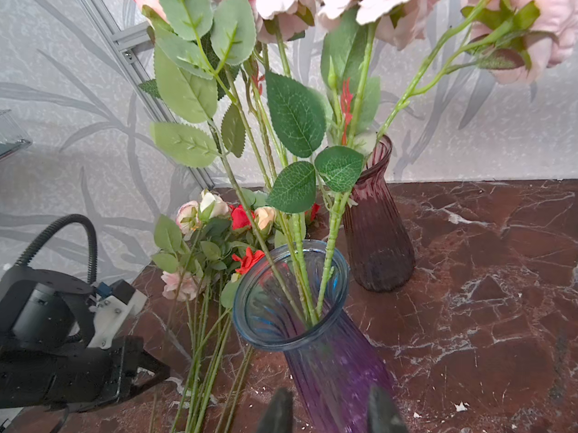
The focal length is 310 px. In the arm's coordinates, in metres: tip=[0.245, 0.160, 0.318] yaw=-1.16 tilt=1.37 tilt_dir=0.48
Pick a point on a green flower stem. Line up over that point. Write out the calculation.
Green flower stem: pixel (364, 75)
Where the gripper would land: below the picture
Gap right in the picture ≈ 0.038 m
Gap up in the picture ≈ 0.159 m
Picture right, in the arm's axes = (cos(yaw), sin(yaw)) = (cos(-1.16), sin(-1.16)) = (0.399, -0.917)
Picture up, in the arm's axes = (-sin(yaw), cos(yaw)) = (0.917, 0.399)
Move = gap right × picture right + gap up × picture up = 0.038 × (0.399, -0.917) + 0.159 × (0.917, 0.399) = (0.161, 0.029) m
Goal = tip + move = (0.245, 0.160) + (0.161, 0.029) = (0.406, 0.189) m
Distance to move = √(0.161² + 0.029²) = 0.164 m
Lined up before moving (within 0.02 m)? 0.164 ≥ 0.02, so no
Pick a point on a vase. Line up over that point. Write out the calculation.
Vase: pixel (336, 365)
Where the gripper would land: below the picture
Gap right in the picture ≈ -0.041 m
Gap up in the picture ≈ 0.098 m
Picture right, in the arm's axes = (cos(yaw), sin(yaw)) = (cos(-1.16), sin(-1.16)) = (0.399, -0.917)
Picture up, in the arm's axes = (-sin(yaw), cos(yaw)) = (0.917, 0.399)
Move = gap right × picture right + gap up × picture up = -0.041 × (0.399, -0.917) + 0.098 × (0.917, 0.399) = (0.074, 0.077) m
Goal = tip + move = (0.245, 0.160) + (0.074, 0.077) = (0.319, 0.237) m
Distance to move = √(0.074² + 0.077²) = 0.107 m
Lined up before moving (within 0.02 m)? 0.107 ≥ 0.02, so no
